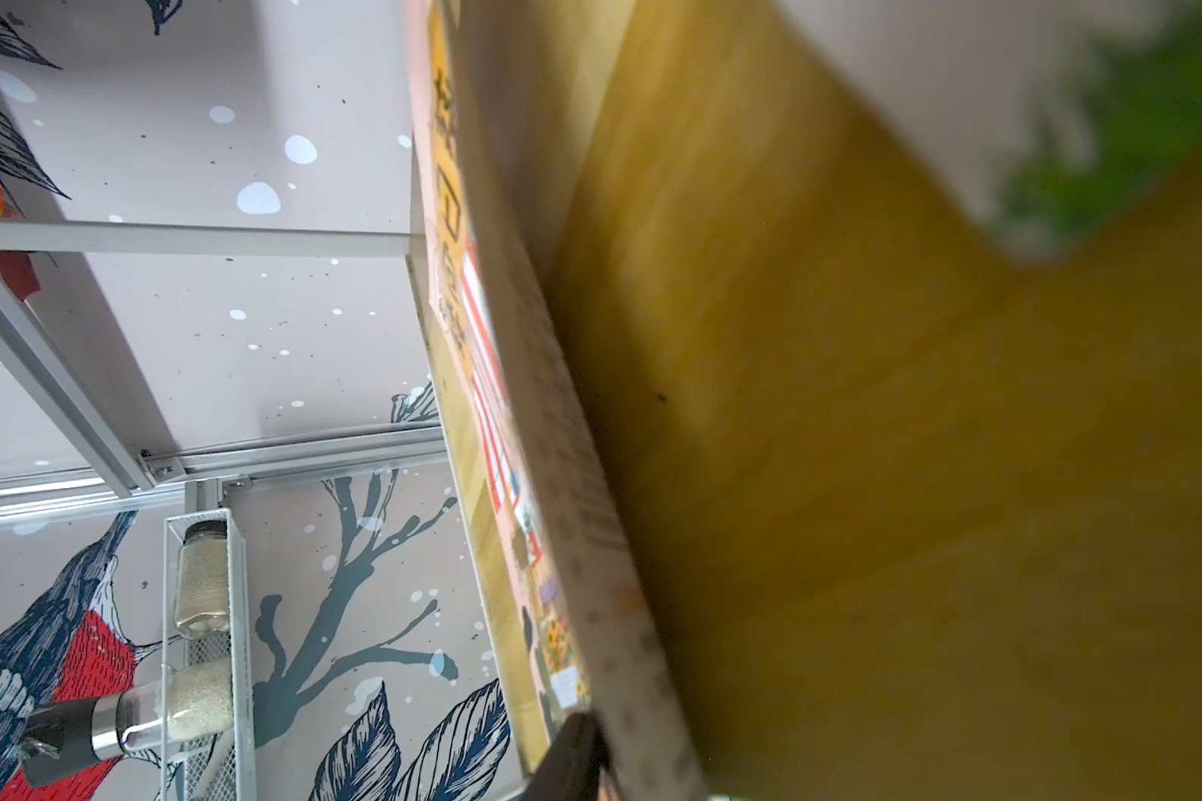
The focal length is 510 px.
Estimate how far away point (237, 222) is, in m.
0.459
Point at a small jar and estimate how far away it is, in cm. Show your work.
Pixel: (199, 616)
Edges: (199, 522), (202, 635)
Size in the image = √((202 - 199)² + (635 - 522)²) = 113 px
True size ≈ 11.2 cm
Distance = focal length × true size / size in the image = 510 × 11.2 / 113 = 50.5 cm
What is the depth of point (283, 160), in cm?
43.5
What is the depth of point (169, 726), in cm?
45.8
